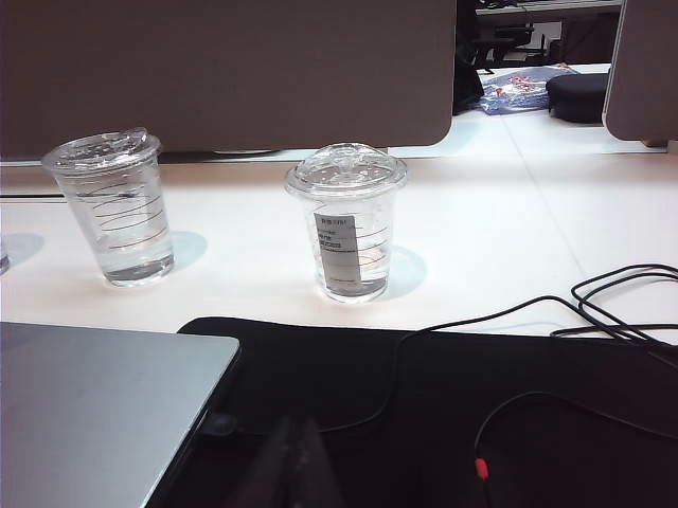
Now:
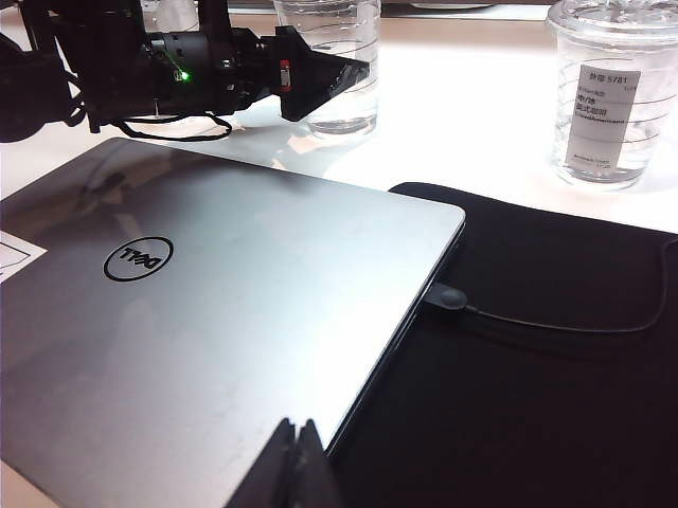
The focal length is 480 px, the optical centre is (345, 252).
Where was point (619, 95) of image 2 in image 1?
[345, 233]
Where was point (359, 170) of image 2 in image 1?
[156, 312]
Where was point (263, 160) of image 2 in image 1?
[57, 317]
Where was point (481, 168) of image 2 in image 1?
[266, 295]
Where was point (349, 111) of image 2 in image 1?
[142, 257]
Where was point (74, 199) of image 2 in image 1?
out of view
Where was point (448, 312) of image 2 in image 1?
[221, 438]
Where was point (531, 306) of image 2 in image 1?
[294, 416]
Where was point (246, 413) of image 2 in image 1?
out of view
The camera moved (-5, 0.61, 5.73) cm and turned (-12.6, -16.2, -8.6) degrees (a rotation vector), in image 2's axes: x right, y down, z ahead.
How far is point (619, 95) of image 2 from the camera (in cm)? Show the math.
In image 1: (345, 233)
Lens distortion: small
With the camera's turn undone = (345, 233) rotated by (12.6, 16.2, 8.6) degrees = (499, 132)
Disparity in x = 499 − 619 = -120 px
Pixels from centre = 499 − 345 = 154 px
Depth = (focal length × move right − pixels from centre × move ahead) / disparity = (480 × (-5) − 154 × 5.73) / (-120) = (-2400 − 882.42) / (-120) = -3282.42 / (-120) = 27.4 cm
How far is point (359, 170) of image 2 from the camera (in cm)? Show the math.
In image 1: (156, 312)
Lens distortion: small
With the camera's turn undone = (156, 312) rotated by (12.6, 16.2, 8.6) degrees = (302, 188)
Disparity in x = 302 − 359 = -57 px
Pixels from centre = 302 − 345 = -43 px
Depth = (focal length × move right − pixels from centre × move ahead) / disparity = (480 × (-5) − (-43) × 5.73) / (-57) = (-2400 − (-246.39)) / (-57) = -2153.61 / (-57) = 37.8 cm
